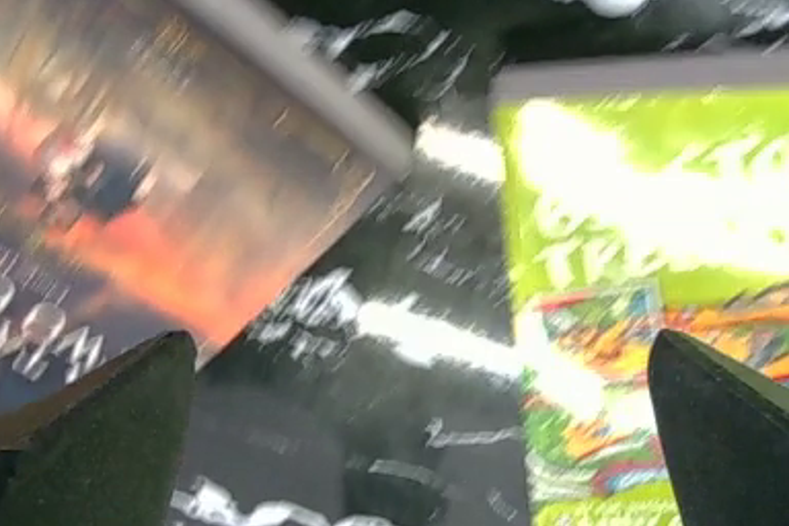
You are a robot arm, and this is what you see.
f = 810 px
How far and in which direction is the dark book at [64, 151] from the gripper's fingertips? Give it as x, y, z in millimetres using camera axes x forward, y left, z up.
[92, 107, 48]
